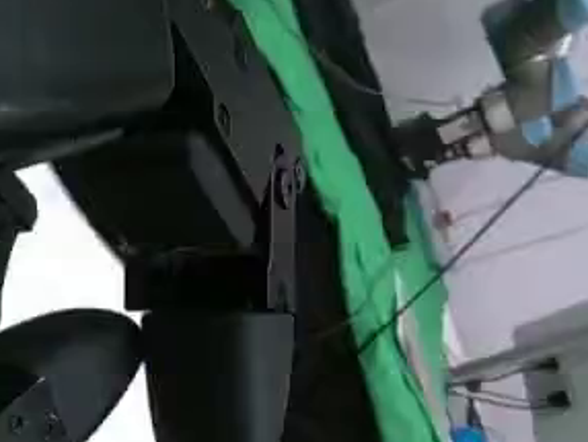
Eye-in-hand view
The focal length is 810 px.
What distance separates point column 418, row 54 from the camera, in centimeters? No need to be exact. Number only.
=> 205
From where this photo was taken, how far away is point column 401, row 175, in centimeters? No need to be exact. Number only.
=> 143
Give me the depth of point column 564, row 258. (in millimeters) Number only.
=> 2021
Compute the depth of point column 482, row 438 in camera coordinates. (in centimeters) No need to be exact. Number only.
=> 149
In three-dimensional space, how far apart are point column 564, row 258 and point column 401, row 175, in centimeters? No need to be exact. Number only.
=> 76
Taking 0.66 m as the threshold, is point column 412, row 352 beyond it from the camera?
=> Yes
